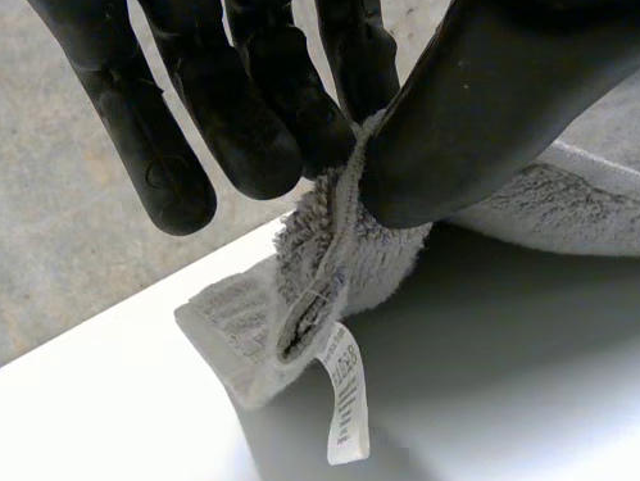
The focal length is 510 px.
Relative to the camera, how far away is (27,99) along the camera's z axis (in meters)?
0.53

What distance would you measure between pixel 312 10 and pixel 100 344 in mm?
459

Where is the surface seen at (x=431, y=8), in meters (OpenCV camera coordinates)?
(0.154, -0.320, 0.680)

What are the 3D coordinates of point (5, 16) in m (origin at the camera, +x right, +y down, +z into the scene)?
(-0.324, -0.231, 0.513)

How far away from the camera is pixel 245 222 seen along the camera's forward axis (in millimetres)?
638

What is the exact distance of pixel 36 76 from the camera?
0.53 m

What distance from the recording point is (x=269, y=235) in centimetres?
59.3

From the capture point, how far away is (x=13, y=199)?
0.54 meters

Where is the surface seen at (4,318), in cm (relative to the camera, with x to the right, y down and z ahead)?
(-35.0, 8.7, 56.2)

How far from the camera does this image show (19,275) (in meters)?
0.56

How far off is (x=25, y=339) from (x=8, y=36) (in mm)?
328

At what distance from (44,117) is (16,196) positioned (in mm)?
91

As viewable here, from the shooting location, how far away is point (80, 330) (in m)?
0.57

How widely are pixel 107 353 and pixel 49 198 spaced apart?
0.20 metres

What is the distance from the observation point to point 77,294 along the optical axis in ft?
1.92

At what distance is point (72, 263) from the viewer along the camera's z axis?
57.7 cm

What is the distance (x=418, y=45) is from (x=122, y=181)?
0.43 m
